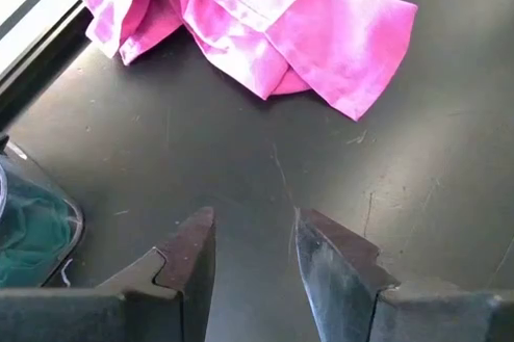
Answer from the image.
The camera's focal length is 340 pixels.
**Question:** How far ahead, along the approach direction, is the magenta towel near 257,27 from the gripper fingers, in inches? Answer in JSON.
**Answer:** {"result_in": 8.2}

